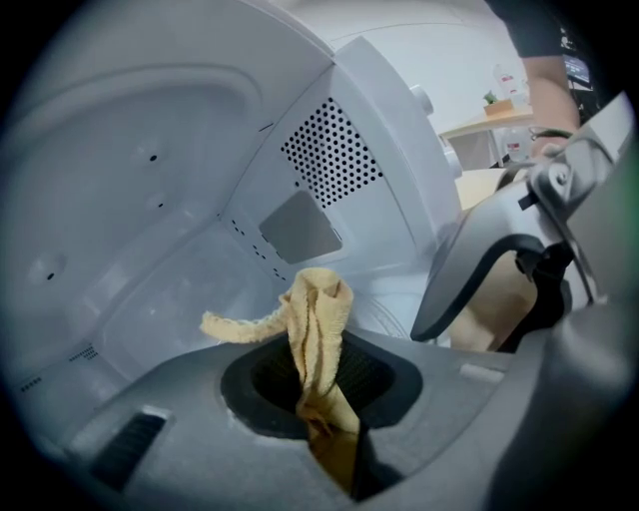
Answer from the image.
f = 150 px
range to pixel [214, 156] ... 97 mm
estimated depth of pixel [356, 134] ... 80 mm
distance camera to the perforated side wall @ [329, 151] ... 95 mm
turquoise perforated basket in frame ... false
